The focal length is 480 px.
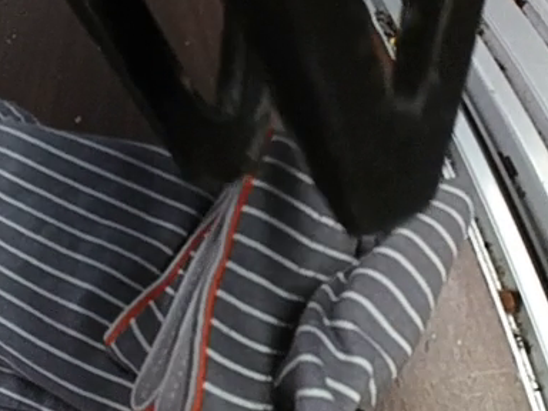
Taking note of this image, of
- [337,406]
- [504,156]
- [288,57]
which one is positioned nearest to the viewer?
[288,57]

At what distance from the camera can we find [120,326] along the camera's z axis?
0.13 m

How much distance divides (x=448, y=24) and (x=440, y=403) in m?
0.10

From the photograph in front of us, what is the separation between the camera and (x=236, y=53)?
3.74 inches

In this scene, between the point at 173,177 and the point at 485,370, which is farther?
the point at 173,177

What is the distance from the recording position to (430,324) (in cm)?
12.9

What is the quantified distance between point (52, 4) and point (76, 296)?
0.17m

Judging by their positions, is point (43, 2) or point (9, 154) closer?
point (9, 154)

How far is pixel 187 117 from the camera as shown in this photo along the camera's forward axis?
88 millimetres

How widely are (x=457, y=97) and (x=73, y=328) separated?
0.387 feet

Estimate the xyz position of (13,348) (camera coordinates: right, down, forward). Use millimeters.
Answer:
(-77, 42, 123)

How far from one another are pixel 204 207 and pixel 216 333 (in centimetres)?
5.2

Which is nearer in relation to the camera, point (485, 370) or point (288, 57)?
point (288, 57)

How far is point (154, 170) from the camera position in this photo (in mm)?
155

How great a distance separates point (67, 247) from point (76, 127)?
0.06 m

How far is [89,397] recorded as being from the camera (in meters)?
0.12

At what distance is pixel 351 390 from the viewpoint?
8.6cm

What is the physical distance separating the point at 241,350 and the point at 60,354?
0.06 metres

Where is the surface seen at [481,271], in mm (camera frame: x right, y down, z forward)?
(62, 21, 134)

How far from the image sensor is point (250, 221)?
116 millimetres

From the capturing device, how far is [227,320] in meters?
0.10

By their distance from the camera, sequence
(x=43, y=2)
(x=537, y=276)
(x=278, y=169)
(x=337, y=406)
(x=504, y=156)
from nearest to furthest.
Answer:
(x=337, y=406)
(x=278, y=169)
(x=537, y=276)
(x=504, y=156)
(x=43, y=2)

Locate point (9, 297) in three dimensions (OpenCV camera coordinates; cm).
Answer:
(-8.2, 2.9, 13.1)
